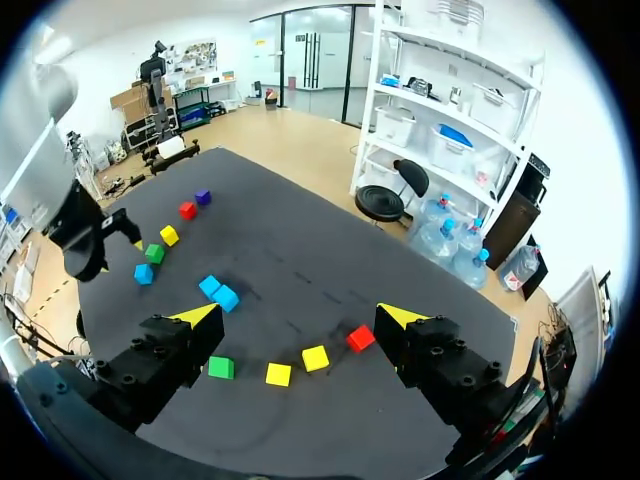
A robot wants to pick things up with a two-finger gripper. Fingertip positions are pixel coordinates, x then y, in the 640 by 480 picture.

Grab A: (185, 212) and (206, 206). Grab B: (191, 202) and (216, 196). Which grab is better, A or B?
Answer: B

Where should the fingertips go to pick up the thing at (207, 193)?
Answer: [[193, 202], [214, 196]]

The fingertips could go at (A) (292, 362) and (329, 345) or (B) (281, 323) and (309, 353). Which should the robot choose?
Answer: A

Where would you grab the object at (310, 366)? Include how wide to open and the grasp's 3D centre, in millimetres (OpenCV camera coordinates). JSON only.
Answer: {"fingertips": [[296, 364], [330, 355]], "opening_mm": 53, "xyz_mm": [12, 190, 273]}

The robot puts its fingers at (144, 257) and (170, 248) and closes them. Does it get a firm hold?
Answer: Yes

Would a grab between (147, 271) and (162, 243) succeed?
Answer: No

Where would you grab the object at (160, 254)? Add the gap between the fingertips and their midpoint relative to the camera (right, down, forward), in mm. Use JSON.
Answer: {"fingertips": [[145, 265], [168, 248]], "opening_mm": 69, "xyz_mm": [-326, 53, 379]}

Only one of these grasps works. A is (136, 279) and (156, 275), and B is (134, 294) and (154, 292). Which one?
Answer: A

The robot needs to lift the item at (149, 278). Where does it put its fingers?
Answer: [[133, 285], [159, 266]]

